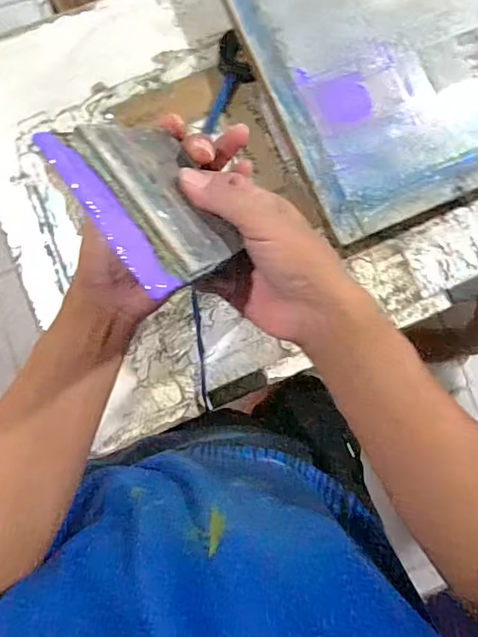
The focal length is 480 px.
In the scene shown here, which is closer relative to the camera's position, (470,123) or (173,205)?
(173,205)

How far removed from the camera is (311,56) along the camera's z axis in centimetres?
65.1

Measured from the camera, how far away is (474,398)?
1.51 meters

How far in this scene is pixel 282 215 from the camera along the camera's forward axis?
0.30 m

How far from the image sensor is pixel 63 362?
34.2cm

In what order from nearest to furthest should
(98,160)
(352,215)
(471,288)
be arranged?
(98,160) → (352,215) → (471,288)

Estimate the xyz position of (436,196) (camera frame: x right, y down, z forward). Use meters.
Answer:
(0.267, -0.169, 0.633)

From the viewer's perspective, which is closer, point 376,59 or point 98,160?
point 98,160

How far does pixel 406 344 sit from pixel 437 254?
1.451 ft

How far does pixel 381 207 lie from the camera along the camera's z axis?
625mm

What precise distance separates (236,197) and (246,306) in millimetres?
78

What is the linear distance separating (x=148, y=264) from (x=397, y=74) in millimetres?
608

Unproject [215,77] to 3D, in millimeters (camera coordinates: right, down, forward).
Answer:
(-35, -353, 656)

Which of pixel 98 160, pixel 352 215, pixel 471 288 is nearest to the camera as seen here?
pixel 98 160

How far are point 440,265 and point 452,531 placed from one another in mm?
453

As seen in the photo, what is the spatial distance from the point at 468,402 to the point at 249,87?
1.25 metres

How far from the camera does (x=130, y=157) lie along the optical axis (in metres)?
0.28

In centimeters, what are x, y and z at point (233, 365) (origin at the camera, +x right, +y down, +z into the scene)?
(-0.7, 6.0, 67.3)

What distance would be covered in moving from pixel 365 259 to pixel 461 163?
0.19m

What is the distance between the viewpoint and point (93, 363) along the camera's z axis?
0.35m

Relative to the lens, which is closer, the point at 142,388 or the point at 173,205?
the point at 173,205

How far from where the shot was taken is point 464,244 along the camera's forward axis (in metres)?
0.70

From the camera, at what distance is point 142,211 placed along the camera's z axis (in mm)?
261
